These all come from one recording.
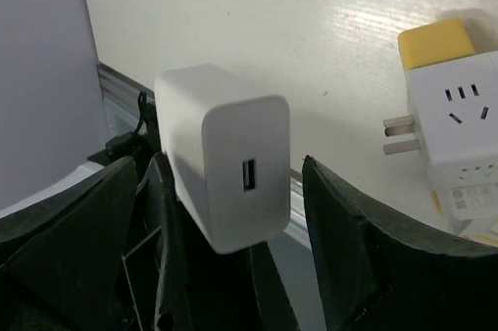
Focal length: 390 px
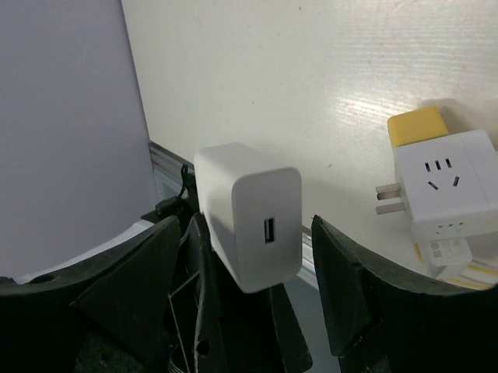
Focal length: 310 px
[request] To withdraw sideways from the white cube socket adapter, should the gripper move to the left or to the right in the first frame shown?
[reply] Left
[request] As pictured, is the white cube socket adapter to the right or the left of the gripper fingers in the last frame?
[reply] Right
